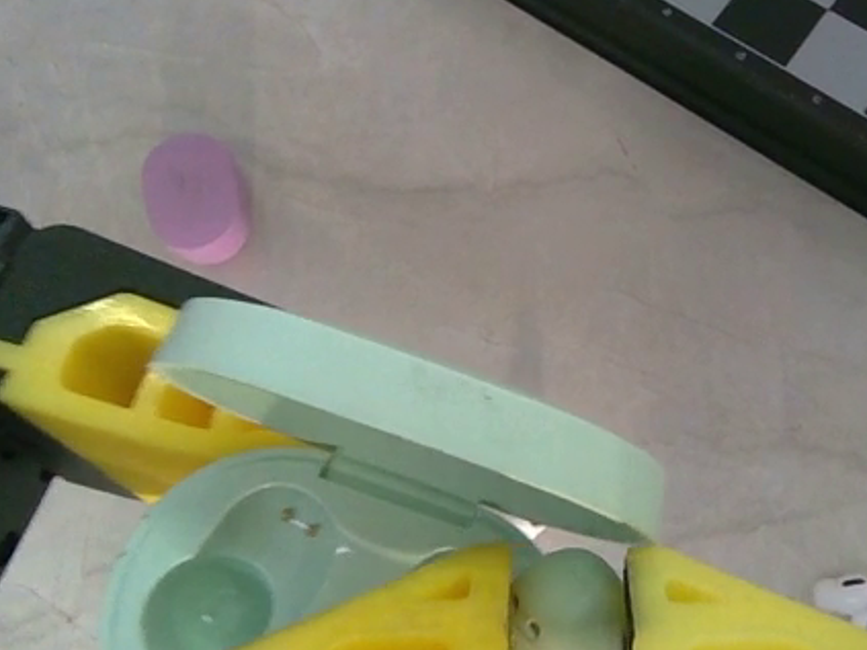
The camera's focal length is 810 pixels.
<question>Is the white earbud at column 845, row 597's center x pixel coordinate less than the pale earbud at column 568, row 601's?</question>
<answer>no</answer>
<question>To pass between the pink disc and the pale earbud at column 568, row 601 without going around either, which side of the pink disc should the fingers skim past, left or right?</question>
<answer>right</answer>
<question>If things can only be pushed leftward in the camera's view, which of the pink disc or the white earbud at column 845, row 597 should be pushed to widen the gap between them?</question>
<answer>the pink disc</answer>
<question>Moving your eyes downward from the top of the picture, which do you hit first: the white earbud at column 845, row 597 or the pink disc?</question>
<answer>the pink disc</answer>
